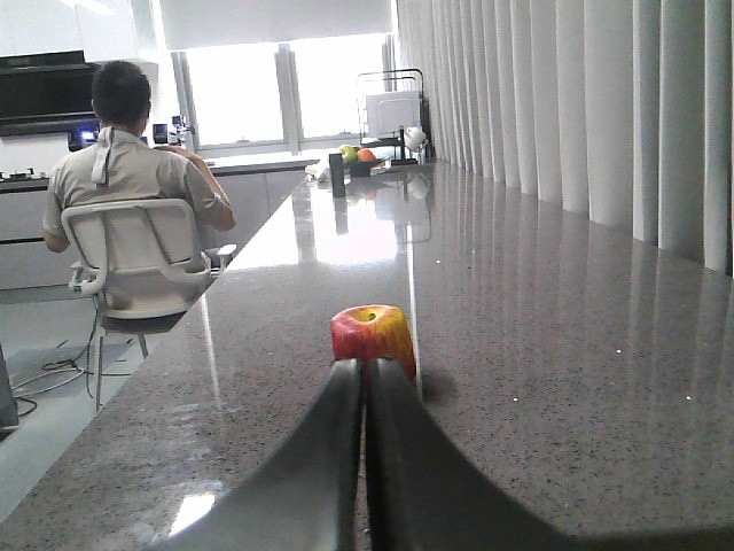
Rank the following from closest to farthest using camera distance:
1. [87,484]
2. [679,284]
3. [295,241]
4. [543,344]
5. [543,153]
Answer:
[87,484], [543,344], [679,284], [295,241], [543,153]

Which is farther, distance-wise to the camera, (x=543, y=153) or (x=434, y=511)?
(x=543, y=153)

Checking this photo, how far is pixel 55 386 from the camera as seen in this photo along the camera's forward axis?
2.663m

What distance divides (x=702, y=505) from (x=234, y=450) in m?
0.286

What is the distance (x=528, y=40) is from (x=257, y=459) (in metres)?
1.306

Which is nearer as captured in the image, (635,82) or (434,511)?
(434,511)

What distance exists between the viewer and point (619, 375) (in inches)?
18.06

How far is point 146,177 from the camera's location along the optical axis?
2000mm

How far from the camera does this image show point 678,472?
336mm

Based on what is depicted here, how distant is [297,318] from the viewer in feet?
2.165

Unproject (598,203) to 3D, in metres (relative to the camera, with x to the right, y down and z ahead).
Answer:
(0.433, -0.100, 1.058)

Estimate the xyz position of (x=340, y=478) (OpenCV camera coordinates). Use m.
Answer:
(-0.003, 0.030, 0.076)

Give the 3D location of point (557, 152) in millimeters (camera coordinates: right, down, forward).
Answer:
(431, -236, 1270)

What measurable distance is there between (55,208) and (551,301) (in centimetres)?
197.7

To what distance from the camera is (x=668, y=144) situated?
0.791 m

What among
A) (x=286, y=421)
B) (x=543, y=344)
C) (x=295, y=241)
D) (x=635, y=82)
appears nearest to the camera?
(x=286, y=421)

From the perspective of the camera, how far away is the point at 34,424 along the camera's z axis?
91.08 inches

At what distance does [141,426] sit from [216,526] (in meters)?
0.417

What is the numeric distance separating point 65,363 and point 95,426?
285.4 cm

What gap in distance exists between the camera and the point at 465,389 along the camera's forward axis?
17.92 inches

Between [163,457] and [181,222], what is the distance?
1.726 m

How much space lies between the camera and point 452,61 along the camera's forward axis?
2.277 metres

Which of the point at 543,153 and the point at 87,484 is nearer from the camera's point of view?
the point at 87,484
